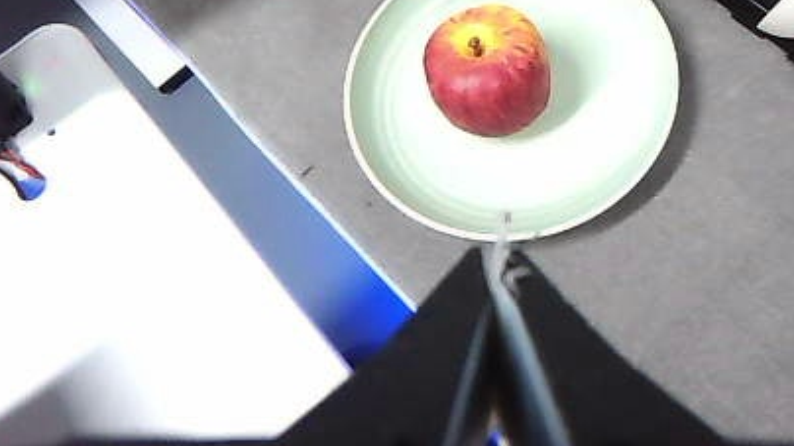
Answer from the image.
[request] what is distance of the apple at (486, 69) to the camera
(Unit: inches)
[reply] approximately 18.8 in
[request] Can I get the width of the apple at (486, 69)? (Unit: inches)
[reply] approximately 2.6 in
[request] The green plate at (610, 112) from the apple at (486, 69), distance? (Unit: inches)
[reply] approximately 3.6 in
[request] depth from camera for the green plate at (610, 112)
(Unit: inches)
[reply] approximately 20.7 in
